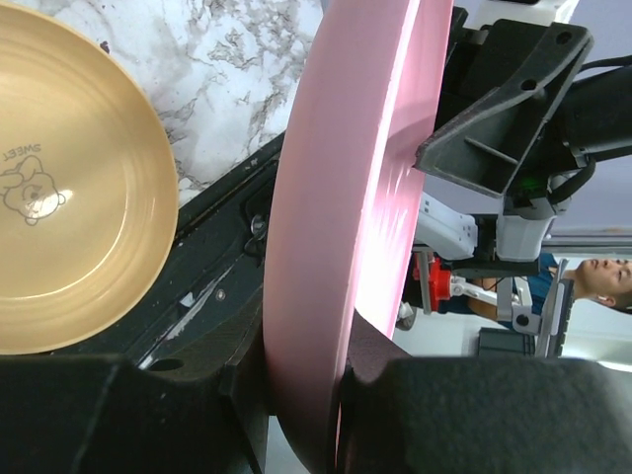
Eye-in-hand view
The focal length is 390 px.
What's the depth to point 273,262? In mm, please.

The distance between the lens and point 273,262 is 83 mm.

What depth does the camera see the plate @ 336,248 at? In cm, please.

The plate @ 336,248 sits 7.3 cm from the camera.

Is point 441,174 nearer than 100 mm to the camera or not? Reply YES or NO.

NO

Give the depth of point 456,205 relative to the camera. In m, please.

Looking through the camera, point 456,205 is about 0.702 m away.

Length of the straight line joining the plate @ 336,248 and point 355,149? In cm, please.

As the crow flies, the plate @ 336,248 to point 355,149 is 1.9 cm.

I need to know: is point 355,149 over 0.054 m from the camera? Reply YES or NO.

YES

